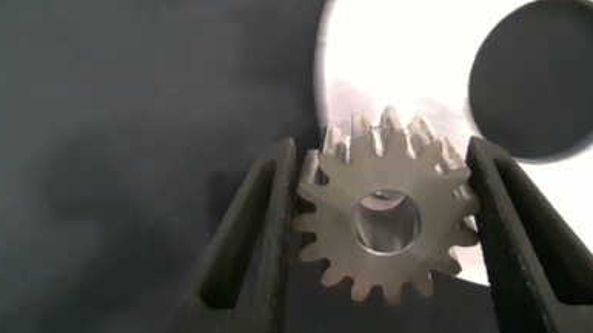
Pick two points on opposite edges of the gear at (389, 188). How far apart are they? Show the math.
Actual size ~ 4.0 cm
Edge pixels: (380, 288), (396, 114)
Size in the image = sqrt((396 - 380)**2 + (288 - 114)**2) = 175 px
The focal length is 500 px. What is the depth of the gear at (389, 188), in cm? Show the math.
Depth = focal length * actual size / size in the image = 500 * 4.0 / 175 = 11.4 cm
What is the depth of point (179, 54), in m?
0.16
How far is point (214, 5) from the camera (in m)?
0.16
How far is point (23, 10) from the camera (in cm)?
16.2
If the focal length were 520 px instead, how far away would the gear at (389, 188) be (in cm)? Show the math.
Depth = focal length * actual size / size in the image = 520 * 4.0 / 175 = 11.9 cm
